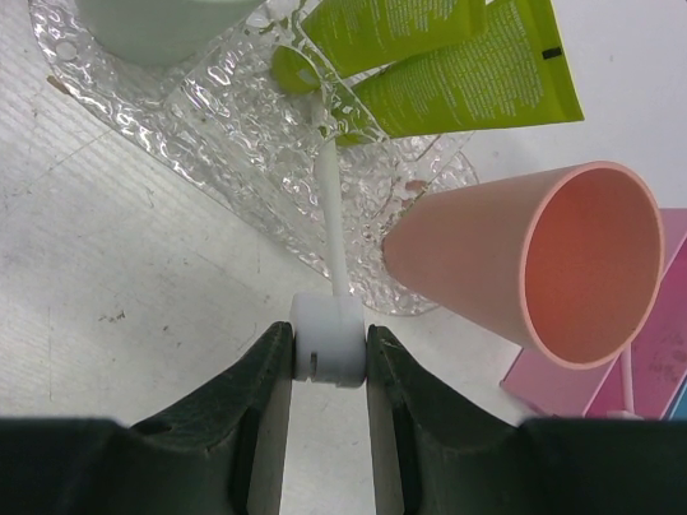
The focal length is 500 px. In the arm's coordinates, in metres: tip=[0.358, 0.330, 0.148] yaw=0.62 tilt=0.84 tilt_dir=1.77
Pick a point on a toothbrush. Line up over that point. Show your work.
Toothbrush: at (333, 222)
Going straight down, the gripper lands at: (327, 334)
Offset right in the picture ≈ 0.017 m
Offset up in the picture ≈ 0.032 m
Picture right, in the arm's axes = (cos(yaw), sin(yaw)) = (cos(0.62), sin(0.62)) = (0.814, 0.581)
Picture up, in the arm's axes = (-sin(yaw), cos(yaw)) = (-0.581, 0.814)
Move = offset right * picture right + offset up * picture up = 0.017 * (0.814, 0.581) + 0.032 * (-0.581, 0.814) = (-0.005, 0.036) m
Target = tip + move = (0.358, 0.330) + (-0.005, 0.036) = (0.353, 0.366) m
Distance to move = sqrt((-0.005)^2 + 0.036^2) = 0.036 m
Lined up before moving (within 0.02 m)? 0.036 >= 0.02, so no
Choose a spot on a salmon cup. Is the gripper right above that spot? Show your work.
Salmon cup: at (544, 267)
Going straight down, the gripper lands at: (327, 334)
Offset right in the picture ≈ 0.157 m
Offset up in the picture ≈ 0.007 m
Picture right, in the arm's axes = (cos(yaw), sin(yaw)) = (cos(0.62), sin(0.62)) = (0.814, 0.581)
Picture up, in the arm's axes = (-sin(yaw), cos(yaw)) = (-0.581, 0.814)
Move = offset right * picture right + offset up * picture up = 0.157 * (0.814, 0.581) + 0.007 * (-0.581, 0.814) = (0.124, 0.097) m
Target = tip + move = (0.358, 0.330) + (0.124, 0.097) = (0.482, 0.427) m
Distance to move = sqrt(0.124^2 + 0.097^2) = 0.157 m
Lined up (within 0.02 m)? 0.157 >= 0.02, so no
